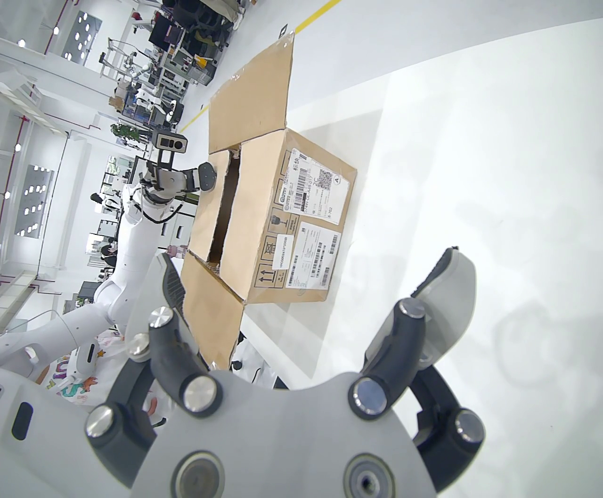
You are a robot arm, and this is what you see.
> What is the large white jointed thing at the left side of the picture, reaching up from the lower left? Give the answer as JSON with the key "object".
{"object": "robot arm"}
> Which has the larger depth value, the spot at (457, 54) or the spot at (116, 161)?
spot at (116, 161)
> So is the point located at (308, 222) further from the camera than 80 cm, would you say? (Y/N)
N.
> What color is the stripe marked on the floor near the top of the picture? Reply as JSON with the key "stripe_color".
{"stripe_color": "yellow"}
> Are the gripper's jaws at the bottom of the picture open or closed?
The gripper's jaws are open.
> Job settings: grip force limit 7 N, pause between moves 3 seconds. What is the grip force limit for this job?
The grip force limit is 7 N.
> Please tell me the depth of the spot at (314, 71) as seen from the camera. (Unit: cm) Just the number.
163.6
> distance from the point located at (308, 222) to the spot at (280, 82)? (Unit: cm) Just the number.
18.6
